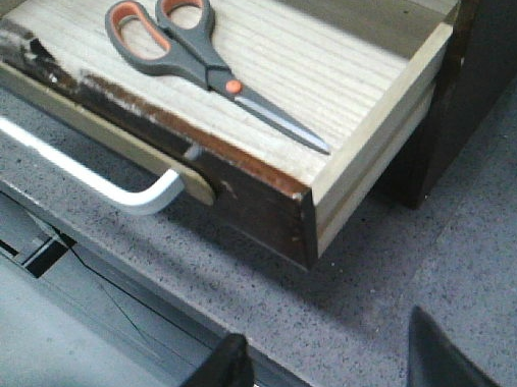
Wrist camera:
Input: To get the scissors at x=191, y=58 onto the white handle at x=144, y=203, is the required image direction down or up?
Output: down
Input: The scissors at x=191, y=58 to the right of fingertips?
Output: no
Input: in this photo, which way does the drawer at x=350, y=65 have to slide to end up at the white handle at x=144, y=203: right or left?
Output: left
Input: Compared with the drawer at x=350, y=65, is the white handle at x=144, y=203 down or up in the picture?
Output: down
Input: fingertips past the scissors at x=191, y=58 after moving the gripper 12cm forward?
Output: no
